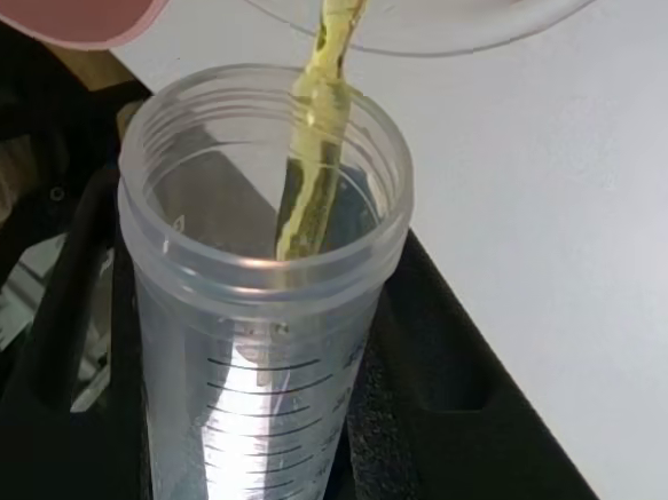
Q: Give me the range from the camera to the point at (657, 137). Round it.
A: It's 23 centimeters away.
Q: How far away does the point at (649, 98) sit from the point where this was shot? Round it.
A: Its depth is about 23 centimeters.
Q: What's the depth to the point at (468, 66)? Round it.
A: Estimated at 25 centimeters.
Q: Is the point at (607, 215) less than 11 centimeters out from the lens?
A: nope
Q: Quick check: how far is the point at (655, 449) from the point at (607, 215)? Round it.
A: It's about 14 centimeters.
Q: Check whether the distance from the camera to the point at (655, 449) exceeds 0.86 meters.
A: nope
